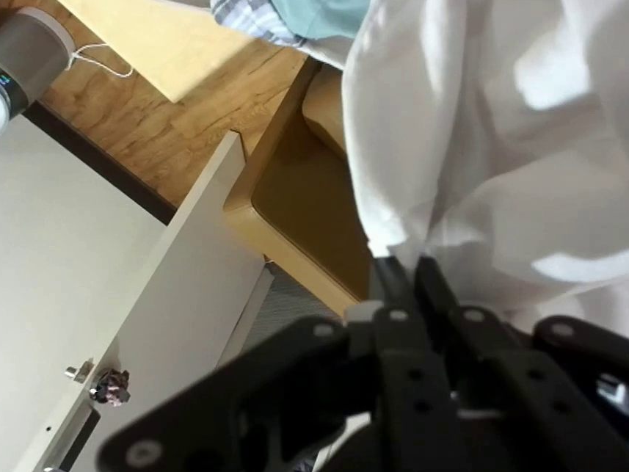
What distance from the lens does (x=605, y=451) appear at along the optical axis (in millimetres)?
76

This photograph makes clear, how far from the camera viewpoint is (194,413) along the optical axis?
9.3cm

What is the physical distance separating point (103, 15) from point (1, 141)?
140.9cm

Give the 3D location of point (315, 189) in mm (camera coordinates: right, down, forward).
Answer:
(1, -93, 1082)

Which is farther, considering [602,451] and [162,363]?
[162,363]

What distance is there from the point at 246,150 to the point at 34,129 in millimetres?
983

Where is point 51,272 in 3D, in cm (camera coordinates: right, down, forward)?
(-107.2, 15.0, 218.3)

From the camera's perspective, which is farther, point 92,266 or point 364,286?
point 92,266

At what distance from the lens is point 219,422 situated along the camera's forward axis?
9.1 cm

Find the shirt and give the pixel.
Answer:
[535, 152]

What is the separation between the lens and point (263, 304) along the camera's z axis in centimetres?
280.9

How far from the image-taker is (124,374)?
60.44 inches

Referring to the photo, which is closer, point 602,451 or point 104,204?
point 602,451

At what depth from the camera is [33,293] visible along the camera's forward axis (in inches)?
83.36

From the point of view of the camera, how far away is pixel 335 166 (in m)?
1.123

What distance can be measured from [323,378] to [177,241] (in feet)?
5.526

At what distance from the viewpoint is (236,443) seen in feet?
0.293

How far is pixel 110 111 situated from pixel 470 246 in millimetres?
2248
